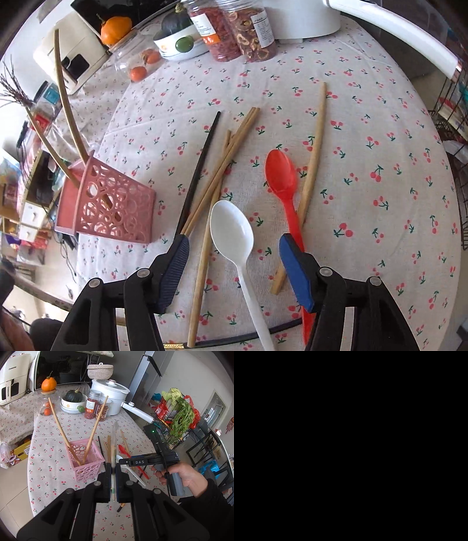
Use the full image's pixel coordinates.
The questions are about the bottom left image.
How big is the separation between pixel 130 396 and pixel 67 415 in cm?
51.5

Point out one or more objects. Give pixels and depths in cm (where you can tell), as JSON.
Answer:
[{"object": "microwave", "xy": [64, 367]}, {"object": "long handle", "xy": [137, 411], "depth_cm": 47.8}, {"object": "wire vegetable rack", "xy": [179, 416]}, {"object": "pink basket", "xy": [86, 462]}, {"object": "white pot", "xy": [111, 393], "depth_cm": 39.8}, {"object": "pale wooden chopstick", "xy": [113, 453]}]

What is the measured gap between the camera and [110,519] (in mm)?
181

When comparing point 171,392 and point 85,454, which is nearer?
point 85,454

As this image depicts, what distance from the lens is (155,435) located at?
7.78 inches

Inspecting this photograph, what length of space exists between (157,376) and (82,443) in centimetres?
113.9

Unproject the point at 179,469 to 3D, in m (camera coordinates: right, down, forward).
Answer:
(0.157, 0.064, 0.162)

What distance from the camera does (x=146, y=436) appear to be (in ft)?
1.702

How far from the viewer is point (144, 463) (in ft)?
0.652

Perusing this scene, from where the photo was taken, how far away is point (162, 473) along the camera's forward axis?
19.7cm

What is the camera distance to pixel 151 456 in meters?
0.195

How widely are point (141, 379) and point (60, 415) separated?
1.999 ft

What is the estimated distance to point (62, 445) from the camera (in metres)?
0.292

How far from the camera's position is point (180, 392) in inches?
13.72

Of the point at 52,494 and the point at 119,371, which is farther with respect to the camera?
the point at 119,371

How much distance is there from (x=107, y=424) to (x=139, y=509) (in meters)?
0.447

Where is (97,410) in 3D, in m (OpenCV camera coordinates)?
(-0.080, -0.165, 0.430)

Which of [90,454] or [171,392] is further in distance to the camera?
[171,392]
